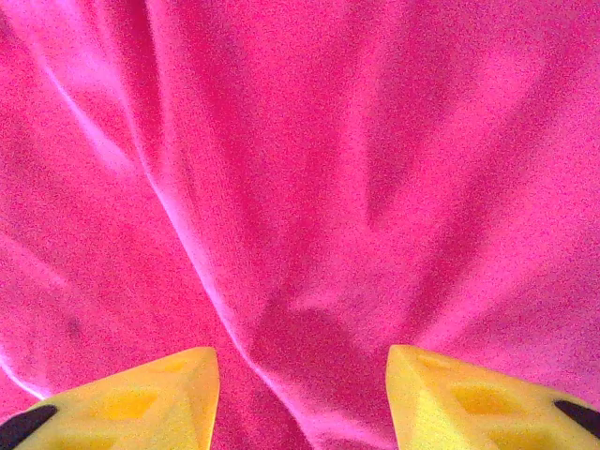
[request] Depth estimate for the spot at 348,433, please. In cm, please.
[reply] The spot at 348,433 sits about 13.6 centimetres away.
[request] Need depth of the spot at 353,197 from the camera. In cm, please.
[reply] The spot at 353,197 sits about 10.9 centimetres away.
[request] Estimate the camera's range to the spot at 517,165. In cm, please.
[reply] 9.4 centimetres or so.
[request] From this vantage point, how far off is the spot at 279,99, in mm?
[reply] About 109 millimetres.
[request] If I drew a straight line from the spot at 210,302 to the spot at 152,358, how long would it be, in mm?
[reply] About 44 millimetres.
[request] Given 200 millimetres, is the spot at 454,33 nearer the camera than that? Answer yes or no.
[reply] yes
